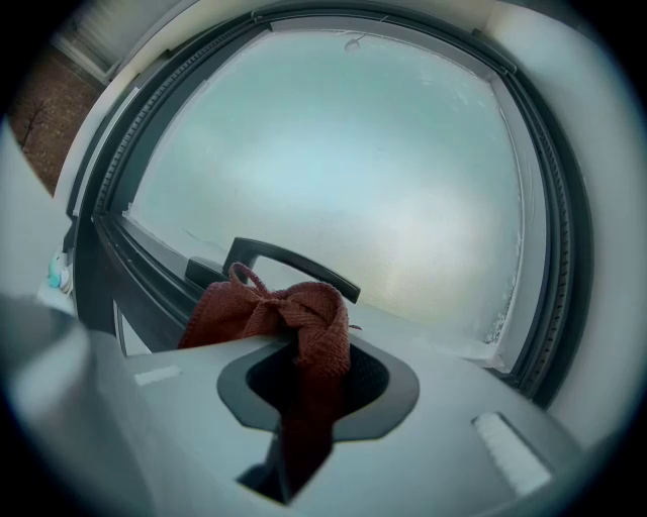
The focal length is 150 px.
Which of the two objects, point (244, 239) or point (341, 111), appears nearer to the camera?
point (244, 239)

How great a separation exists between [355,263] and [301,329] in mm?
97

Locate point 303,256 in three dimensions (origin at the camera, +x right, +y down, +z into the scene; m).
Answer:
(-0.015, 0.003, 0.119)

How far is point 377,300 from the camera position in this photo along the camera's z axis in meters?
0.154

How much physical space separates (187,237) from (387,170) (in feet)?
0.914

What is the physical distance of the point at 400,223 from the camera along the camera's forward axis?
0.514ft

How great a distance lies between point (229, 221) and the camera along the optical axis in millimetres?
169

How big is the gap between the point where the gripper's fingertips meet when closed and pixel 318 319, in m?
0.034

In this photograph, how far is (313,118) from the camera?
17.2cm

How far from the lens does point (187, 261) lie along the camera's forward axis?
160mm

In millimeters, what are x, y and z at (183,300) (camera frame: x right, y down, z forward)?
(-140, 48, 118)

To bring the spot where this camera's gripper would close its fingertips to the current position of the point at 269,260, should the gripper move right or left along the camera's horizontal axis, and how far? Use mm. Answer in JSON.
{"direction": "left", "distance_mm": 51}

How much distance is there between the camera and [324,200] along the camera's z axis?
16.3 centimetres

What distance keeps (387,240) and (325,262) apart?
0.233 feet

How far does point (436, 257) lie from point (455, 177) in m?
0.119

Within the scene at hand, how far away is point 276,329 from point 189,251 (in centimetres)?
18.0

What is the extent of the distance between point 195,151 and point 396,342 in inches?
16.11

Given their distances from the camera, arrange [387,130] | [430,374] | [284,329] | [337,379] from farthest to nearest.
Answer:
[387,130]
[430,374]
[284,329]
[337,379]

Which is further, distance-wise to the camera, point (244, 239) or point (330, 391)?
point (244, 239)

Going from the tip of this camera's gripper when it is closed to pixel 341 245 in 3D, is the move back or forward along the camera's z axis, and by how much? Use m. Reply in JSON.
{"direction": "forward", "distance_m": 0.052}

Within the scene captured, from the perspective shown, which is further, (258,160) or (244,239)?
(258,160)

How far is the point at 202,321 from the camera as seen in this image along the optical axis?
0.083 metres

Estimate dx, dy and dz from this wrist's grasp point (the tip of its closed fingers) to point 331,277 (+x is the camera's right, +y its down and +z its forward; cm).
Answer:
(1.3, -3.5, 0.5)

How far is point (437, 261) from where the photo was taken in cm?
15.2

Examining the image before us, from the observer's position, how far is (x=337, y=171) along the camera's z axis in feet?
0.539

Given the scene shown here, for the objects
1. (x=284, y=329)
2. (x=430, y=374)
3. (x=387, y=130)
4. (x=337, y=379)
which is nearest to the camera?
(x=337, y=379)

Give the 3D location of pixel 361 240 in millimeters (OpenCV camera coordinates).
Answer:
(40, -13, 158)
